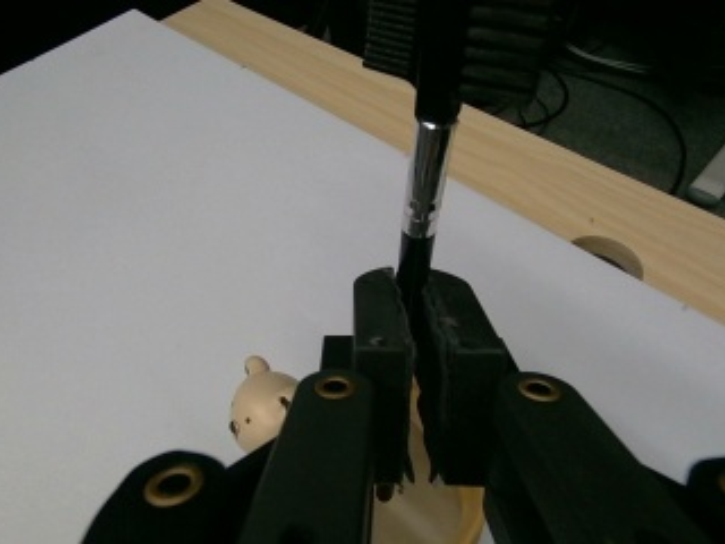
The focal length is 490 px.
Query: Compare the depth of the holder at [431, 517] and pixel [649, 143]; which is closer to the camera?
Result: holder at [431, 517]
